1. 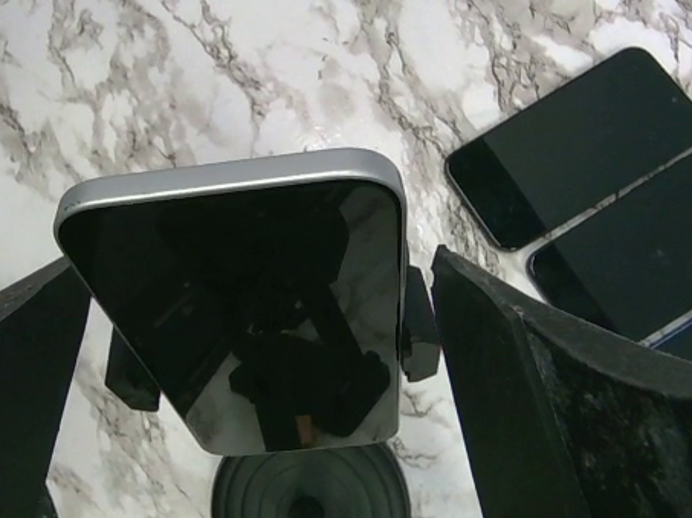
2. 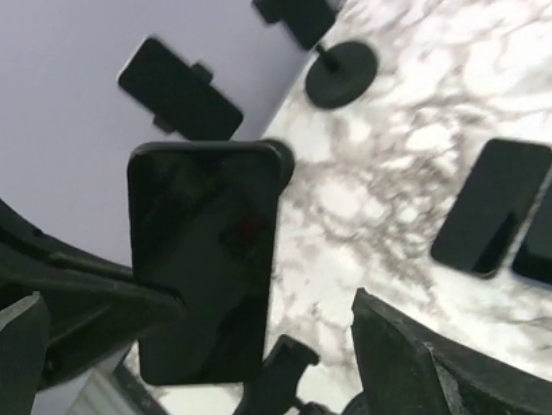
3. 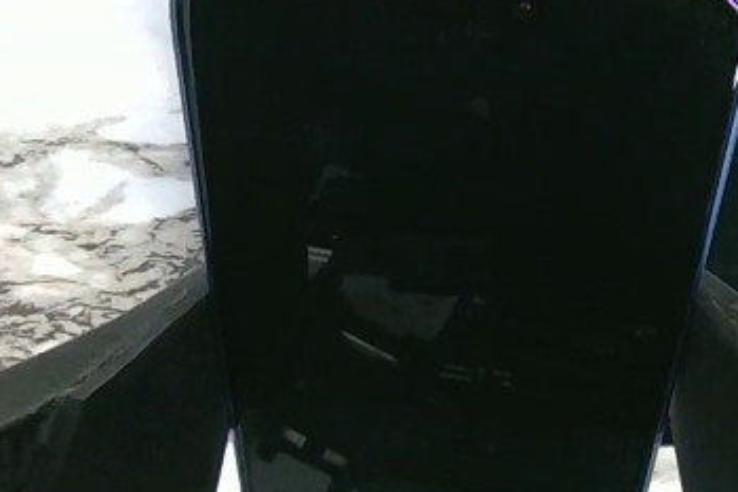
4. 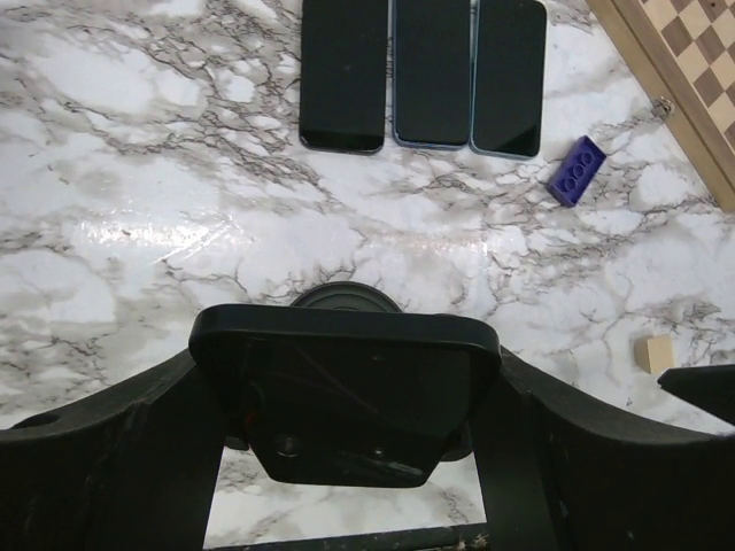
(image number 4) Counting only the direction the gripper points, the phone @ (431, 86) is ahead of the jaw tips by 29.4 cm.
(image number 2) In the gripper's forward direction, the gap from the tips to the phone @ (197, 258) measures 8.3 cm.
